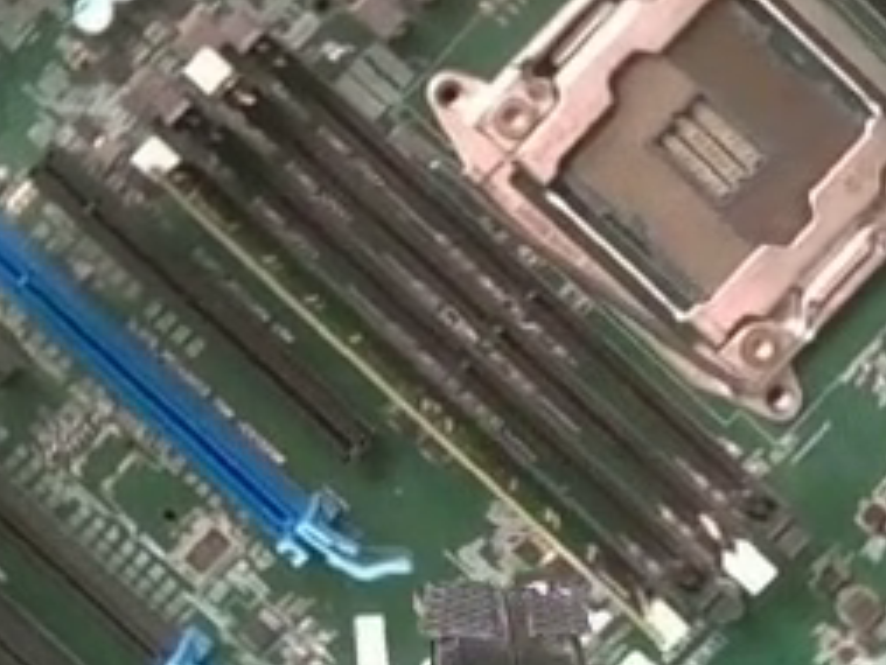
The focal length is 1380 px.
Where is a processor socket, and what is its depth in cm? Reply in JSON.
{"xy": [698, 138], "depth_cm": 29.1}
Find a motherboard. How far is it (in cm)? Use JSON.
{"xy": [527, 110], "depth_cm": 28.5}
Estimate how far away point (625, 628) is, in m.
0.30
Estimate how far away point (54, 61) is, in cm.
29.4
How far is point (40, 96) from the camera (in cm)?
29.4
